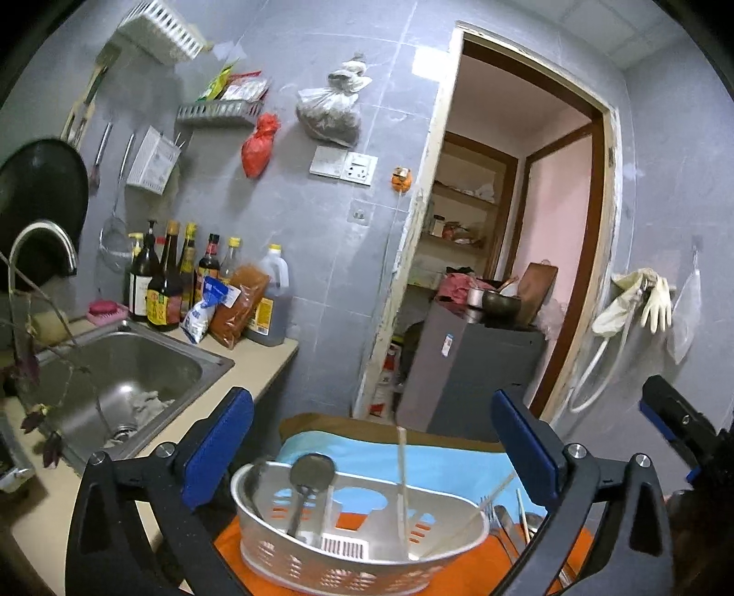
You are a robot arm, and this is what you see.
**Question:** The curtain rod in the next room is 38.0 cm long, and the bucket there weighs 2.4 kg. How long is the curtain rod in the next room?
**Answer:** 38.0 cm

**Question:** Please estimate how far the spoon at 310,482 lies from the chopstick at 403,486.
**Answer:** Looks like 7.4 centimeters.

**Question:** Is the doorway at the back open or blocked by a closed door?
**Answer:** It is open.

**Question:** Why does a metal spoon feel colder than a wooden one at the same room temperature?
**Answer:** Metal conducts heat away from your hand faster than wood does.

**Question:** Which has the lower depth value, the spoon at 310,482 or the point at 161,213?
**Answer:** Looks like the spoon at 310,482.

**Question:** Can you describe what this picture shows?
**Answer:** A kitchen with grey walls, a metal sink and bottles on the counter to the left, a doorway behind, and a white plastic basket holding utensils between two robot arms in front.

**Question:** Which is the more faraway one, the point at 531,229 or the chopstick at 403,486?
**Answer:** Farther: the point at 531,229

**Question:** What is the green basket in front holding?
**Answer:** The basket is white, not green; it holds utensils.

